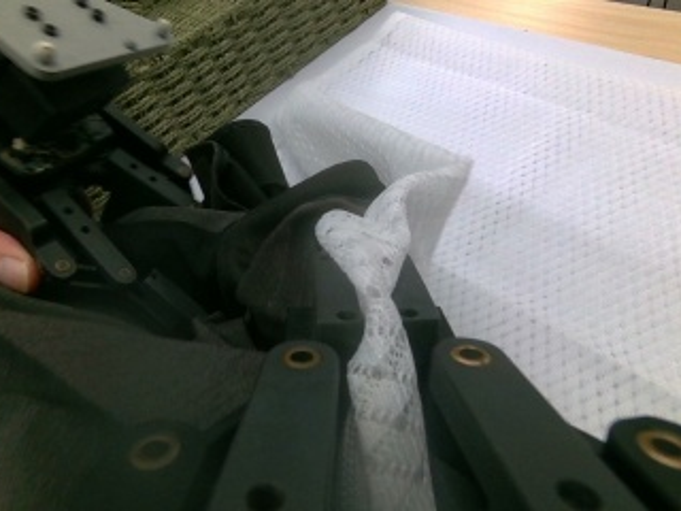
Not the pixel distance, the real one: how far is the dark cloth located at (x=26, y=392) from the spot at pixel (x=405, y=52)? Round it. 0.35 meters
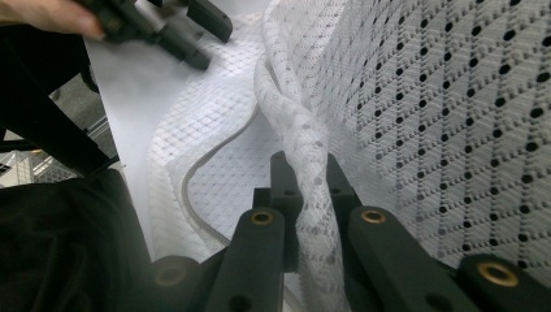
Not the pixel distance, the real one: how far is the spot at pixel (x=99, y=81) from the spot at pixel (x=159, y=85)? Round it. 0.08 meters
